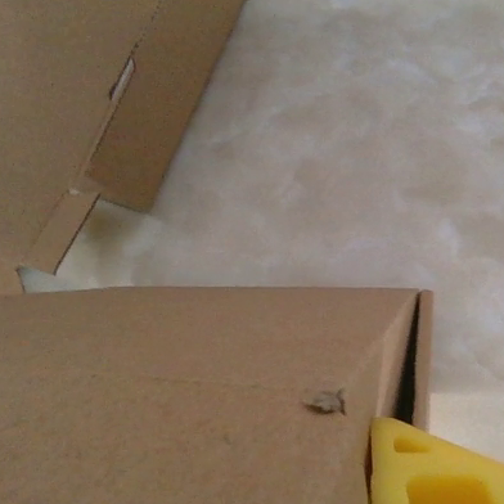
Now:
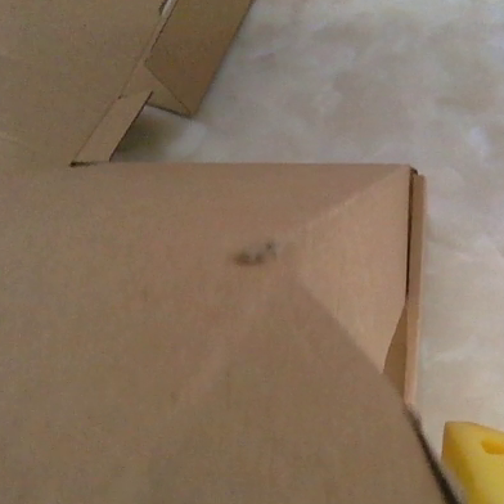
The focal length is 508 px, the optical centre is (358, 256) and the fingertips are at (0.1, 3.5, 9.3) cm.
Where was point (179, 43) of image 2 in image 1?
[120, 153]
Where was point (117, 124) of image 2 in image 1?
[64, 229]
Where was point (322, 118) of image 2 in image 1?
[283, 212]
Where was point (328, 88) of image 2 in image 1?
[289, 178]
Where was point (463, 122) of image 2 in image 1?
[432, 214]
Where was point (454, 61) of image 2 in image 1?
[420, 147]
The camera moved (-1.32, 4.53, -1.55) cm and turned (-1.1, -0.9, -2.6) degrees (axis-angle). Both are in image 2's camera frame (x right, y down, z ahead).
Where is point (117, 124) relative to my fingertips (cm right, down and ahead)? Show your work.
Match in image 1: (64, 229)
Lens distortion: small
With the camera's turn undone = (64, 229) rotated by (1.1, 0.9, 2.6) degrees = (76, 206)
Disparity in y = 206 − 124 = 82 px
Pixels from centre = 206 − 256 = -50 px
Depth = (focal length × move down − pixels from centre × move ahead) ÷ disparity = (508 × 4.53 − (-50) × (-1.55)) ÷ 82 = (2301.24 − 77.5) ÷ 82 = 2223.74 ÷ 82 = 27.1 cm
Right of the camera ≈ -13.0 cm
Down from the camera ≈ -7.1 cm
From the fingertips = (right, down, depth) − fingertips = (-13.0, -7.1, 27.1) − (0.1, 3.5, 9.3) = (-13.1, -10.6, 17.8) cm
Is that point where the fingertips would close? no
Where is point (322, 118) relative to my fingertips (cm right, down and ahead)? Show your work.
Match in image 1: (283, 212)
Lens distortion: small
With the camera's turn undone = (283, 212) rotated by (1.1, 0.9, 2.6) degrees = (293, 199)
Disparity in y = 199 − 118 = 81 px
Pixels from centre = 199 − 256 = -57 px
Depth = (focal length × move down − pixels from centre × move ahead) ÷ disparity = (508 × 4.53 − (-57) × (-1.55)) ÷ 81 = (2301.24 − 88.35) ÷ 81 = 2212.89 ÷ 81 = 27.3 cm
Right of the camera = (x − centre x) × depth ÷ focal length = (322 − 358) × 27.3 ÷ 508 = -1.9 cm
Down from the camera = (y − centre y) × depth ÷ focal length = (118 − 256) × 27.3 ÷ 508 = -7.4 cm
From the fingertips = (right, down, depth) − fingertips = (-1.9, -7.4, 27.3) − (0.1, 3.5, 9.3) = (-2.0, -10.9, 18.0) cm
Is that point where the fingertips would close? no
